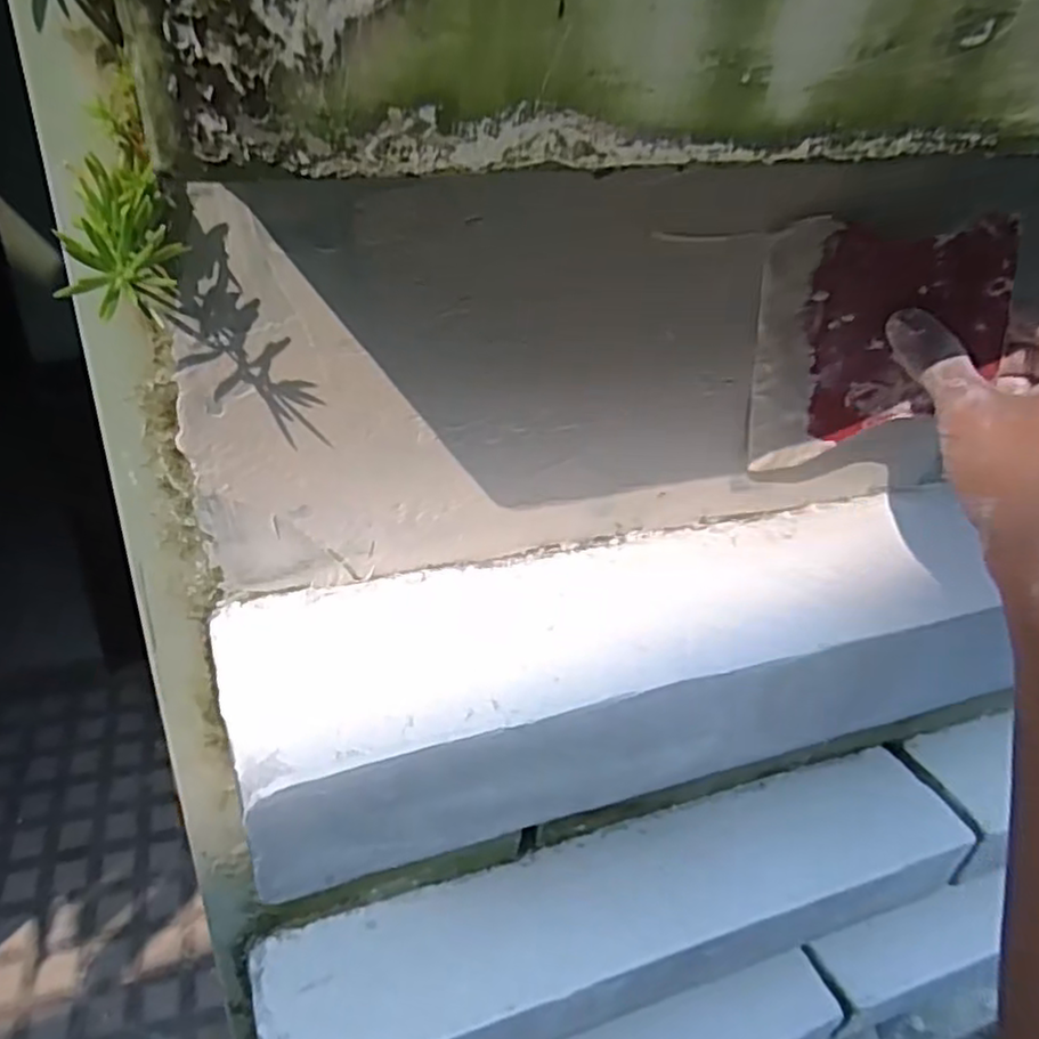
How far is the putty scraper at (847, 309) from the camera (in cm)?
34.3
